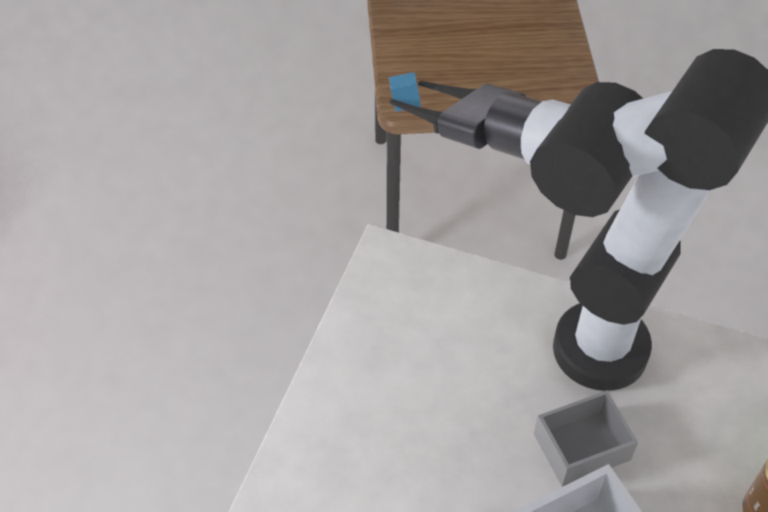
Check whether the tray at (585,437) measures more than 30 centimeters from side to side. Return a boolean. Answer: False
Give the depth of the tray at (585,437) relative to the camera. Use centimetres. Answer: Estimated at 140 centimeters.
What's the as-the-crow-flies distance from the block at (405,90) to the tray at (585,437)? Use centimetres. Answer: My estimate is 50 centimeters.
